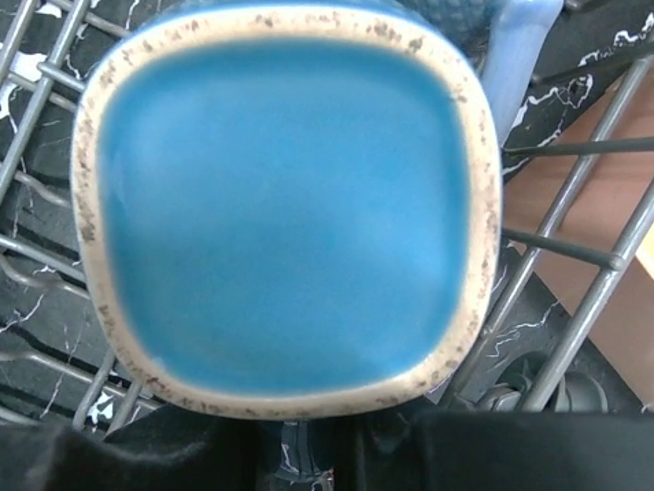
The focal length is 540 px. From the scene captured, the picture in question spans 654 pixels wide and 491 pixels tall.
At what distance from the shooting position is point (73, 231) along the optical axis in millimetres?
193

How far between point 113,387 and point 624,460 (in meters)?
0.201

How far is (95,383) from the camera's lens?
7.85 inches

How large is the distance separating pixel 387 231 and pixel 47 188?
0.165m

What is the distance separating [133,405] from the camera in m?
0.203

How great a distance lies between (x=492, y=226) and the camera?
0.065 m

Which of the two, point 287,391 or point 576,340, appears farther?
point 576,340

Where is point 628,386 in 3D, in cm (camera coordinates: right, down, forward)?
(12.7, 5.9, 22.0)

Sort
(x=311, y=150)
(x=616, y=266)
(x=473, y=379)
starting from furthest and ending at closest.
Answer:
(x=473, y=379) → (x=616, y=266) → (x=311, y=150)

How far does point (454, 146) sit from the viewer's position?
6.3 cm

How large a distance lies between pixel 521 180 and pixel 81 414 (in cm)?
18.5

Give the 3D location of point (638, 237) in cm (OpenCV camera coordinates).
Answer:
(6.7, -0.2, 11.5)

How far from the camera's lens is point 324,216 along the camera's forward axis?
0.064 meters

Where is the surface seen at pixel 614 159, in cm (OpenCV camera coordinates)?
(7.9, -2.3, 14.6)

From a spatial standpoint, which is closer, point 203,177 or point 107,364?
point 203,177

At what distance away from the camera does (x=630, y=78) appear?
0.473 ft

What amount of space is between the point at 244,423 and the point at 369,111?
4.8cm

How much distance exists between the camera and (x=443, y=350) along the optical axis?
2.72 inches

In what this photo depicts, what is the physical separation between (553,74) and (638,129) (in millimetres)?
64

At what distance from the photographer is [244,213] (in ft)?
0.209

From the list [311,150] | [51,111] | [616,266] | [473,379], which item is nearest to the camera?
[311,150]

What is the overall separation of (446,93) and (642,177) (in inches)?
3.72

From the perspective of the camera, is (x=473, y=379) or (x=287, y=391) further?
(x=473, y=379)
